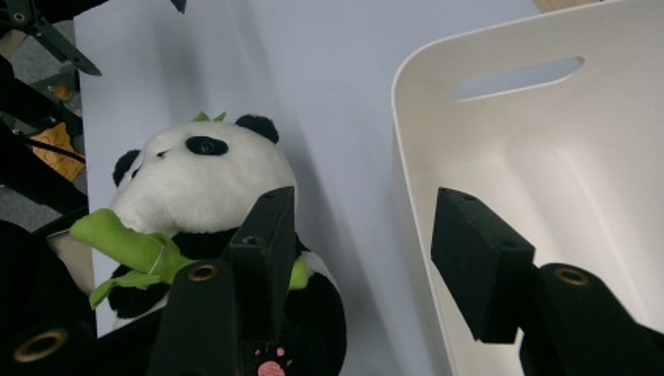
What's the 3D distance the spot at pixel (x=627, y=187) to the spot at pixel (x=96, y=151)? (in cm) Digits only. 49.2
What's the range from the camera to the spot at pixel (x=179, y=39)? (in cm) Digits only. 40.6
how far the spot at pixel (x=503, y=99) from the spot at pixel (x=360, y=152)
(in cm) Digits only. 13.0
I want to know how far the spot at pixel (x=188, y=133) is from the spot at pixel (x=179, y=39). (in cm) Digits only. 23.1
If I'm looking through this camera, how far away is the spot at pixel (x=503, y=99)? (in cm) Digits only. 23.6
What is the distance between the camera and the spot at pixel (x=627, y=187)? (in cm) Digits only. 25.6
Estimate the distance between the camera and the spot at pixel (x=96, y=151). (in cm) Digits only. 36.5
